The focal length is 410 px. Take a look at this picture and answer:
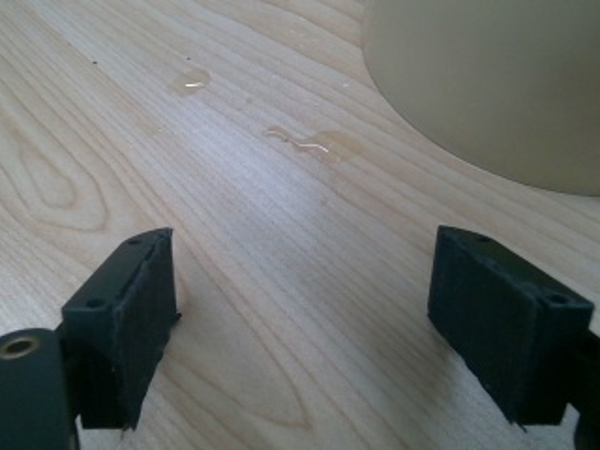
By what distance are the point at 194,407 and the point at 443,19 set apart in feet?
0.387

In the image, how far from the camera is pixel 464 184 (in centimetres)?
13.1

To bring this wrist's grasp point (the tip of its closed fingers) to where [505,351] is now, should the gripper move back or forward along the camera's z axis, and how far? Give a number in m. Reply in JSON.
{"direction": "back", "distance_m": 0.042}

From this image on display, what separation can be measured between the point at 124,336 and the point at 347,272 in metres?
0.066

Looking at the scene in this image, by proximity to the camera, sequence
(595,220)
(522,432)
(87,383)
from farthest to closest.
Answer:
(595,220) → (522,432) → (87,383)

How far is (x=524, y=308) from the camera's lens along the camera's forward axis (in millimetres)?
66

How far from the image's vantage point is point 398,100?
142mm

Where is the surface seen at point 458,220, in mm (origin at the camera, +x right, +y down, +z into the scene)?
(46, -1, 124)

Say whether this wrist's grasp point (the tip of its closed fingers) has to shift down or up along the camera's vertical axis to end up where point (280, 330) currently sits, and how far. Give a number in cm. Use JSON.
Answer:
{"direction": "down", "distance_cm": 2.0}

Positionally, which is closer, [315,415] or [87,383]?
[87,383]

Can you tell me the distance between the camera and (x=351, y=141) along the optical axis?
13.7 cm

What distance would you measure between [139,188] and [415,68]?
9.3cm

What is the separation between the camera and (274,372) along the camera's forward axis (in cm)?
9.8

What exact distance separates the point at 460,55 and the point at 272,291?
82 millimetres

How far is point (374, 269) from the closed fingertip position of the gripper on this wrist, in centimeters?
2.1

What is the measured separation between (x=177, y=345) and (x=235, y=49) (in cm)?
11.5

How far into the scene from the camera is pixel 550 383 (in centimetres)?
6.6

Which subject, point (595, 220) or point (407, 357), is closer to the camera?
point (407, 357)

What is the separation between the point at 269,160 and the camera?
0.428ft

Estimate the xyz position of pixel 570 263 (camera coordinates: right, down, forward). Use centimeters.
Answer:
(7.5, 1.1, 11.9)

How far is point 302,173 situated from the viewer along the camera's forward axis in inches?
5.06

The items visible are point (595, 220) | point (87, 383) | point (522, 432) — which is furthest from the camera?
point (595, 220)

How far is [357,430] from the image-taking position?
0.093m

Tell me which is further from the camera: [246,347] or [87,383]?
[246,347]

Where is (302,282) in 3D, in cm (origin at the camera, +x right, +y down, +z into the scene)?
(0.1, 1.5, 11.0)

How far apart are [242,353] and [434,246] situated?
6.1cm

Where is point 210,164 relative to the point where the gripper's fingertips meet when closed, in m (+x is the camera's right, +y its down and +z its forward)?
(-0.028, -0.026, 0.015)
